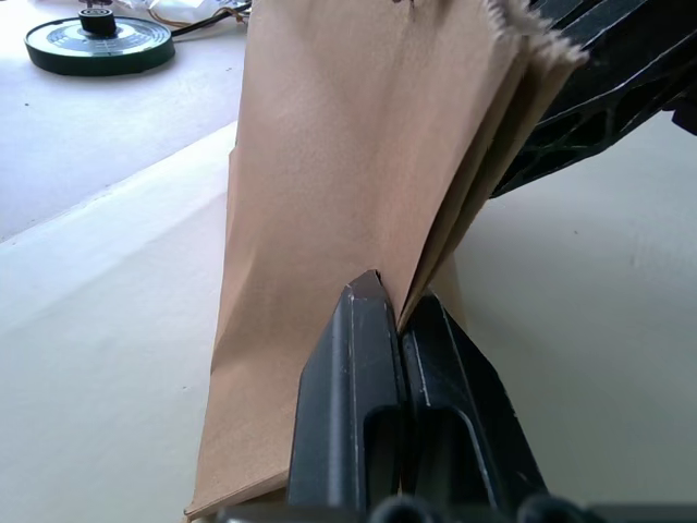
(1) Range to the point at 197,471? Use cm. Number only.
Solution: 11.8
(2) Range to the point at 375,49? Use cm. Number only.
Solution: 10.1
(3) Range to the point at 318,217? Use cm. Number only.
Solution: 11.5
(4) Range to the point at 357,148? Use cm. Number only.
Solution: 10.9
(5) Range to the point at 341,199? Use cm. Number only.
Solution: 11.1
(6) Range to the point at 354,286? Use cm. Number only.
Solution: 8.7
